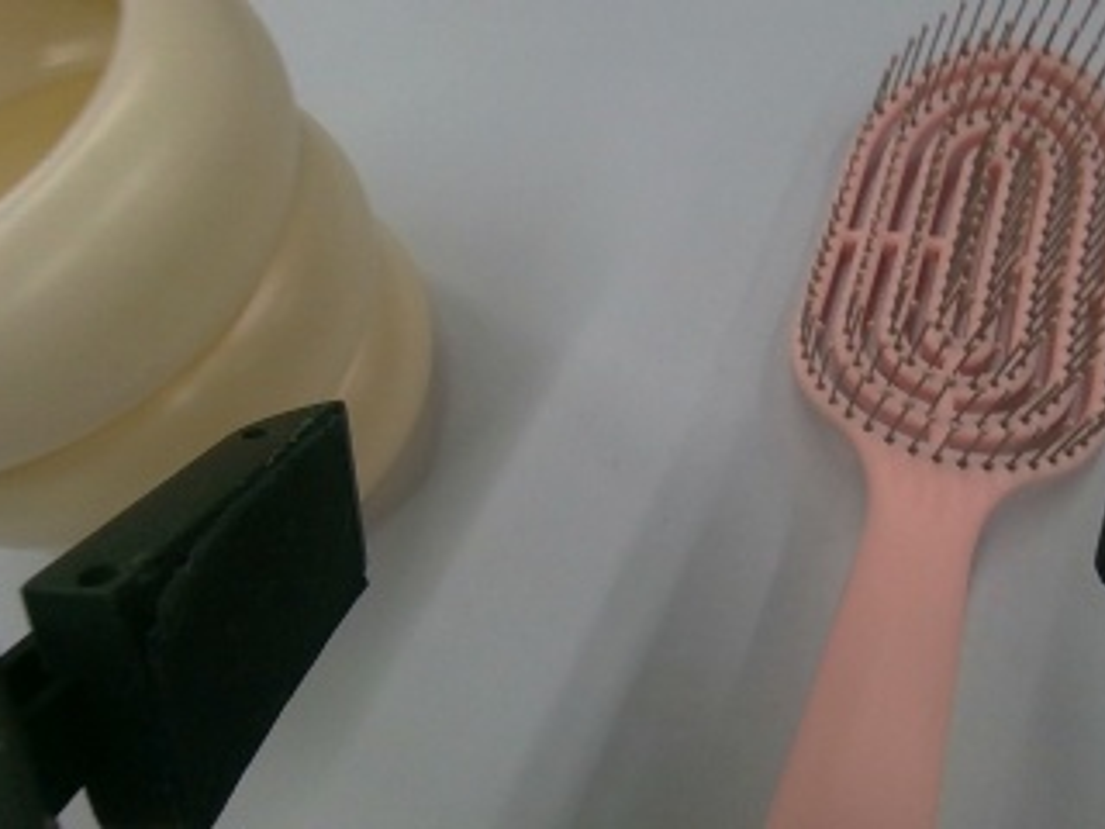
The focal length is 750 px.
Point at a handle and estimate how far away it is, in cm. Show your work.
Pixel: (865, 765)
Opposite edges: (831, 641), (955, 672)
Size in the image = sqrt((955 - 831)^2 + (672 - 641)^2) = 128 px
True size: about 2.2 cm
Distance from the camera = focal length * true size / size in the image = 750 * 2.2 / 128 = 12.9 cm
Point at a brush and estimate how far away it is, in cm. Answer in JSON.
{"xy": [972, 329], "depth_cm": 16.5}
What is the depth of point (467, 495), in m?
0.179
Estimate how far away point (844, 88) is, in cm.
21.9
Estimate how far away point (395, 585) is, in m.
0.172
